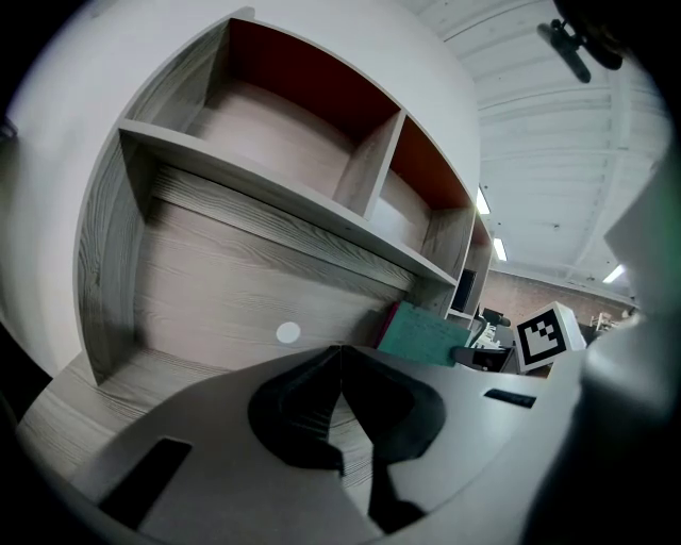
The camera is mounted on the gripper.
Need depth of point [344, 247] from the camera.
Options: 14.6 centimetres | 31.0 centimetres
31.0 centimetres
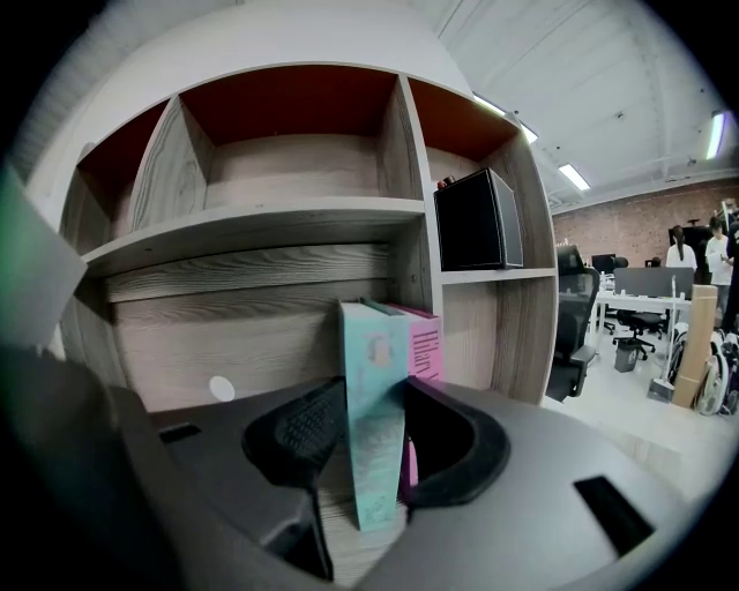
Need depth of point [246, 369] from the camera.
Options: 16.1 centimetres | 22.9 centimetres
22.9 centimetres
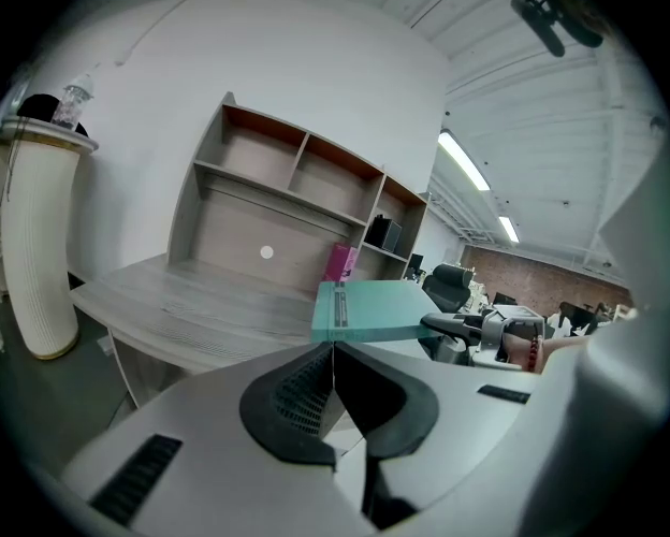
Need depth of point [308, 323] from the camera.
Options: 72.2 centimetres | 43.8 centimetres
43.8 centimetres
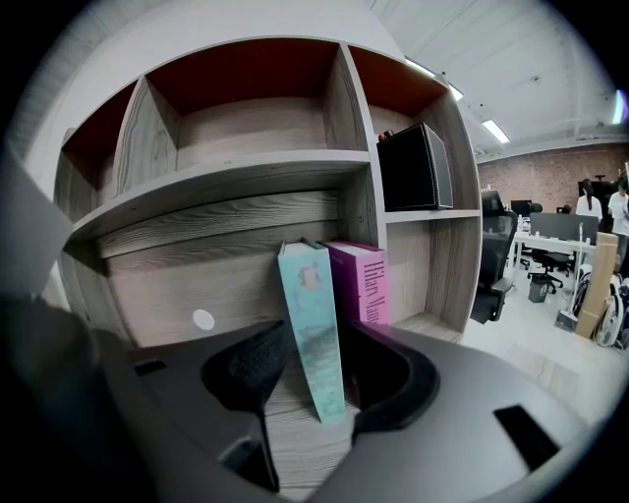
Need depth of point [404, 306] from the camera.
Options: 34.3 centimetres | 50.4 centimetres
34.3 centimetres
